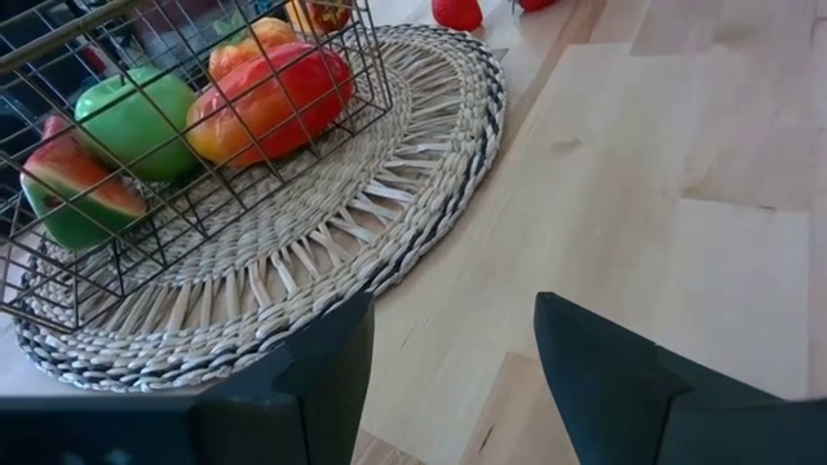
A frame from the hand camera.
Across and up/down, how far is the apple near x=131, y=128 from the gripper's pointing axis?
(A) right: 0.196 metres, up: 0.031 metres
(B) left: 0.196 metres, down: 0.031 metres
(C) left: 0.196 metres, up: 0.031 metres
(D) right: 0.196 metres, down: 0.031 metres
(C) left: 0.196 metres, up: 0.031 metres
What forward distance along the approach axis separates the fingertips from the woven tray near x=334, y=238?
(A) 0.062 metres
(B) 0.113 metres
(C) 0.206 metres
(B) 0.113 metres
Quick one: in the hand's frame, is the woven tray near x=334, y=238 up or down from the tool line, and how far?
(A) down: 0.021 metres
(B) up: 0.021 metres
(A) down: 0.021 metres
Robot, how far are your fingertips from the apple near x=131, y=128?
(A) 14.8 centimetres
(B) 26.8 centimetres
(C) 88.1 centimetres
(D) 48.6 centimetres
(B) 26.8 centimetres
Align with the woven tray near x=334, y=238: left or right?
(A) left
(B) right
(A) left
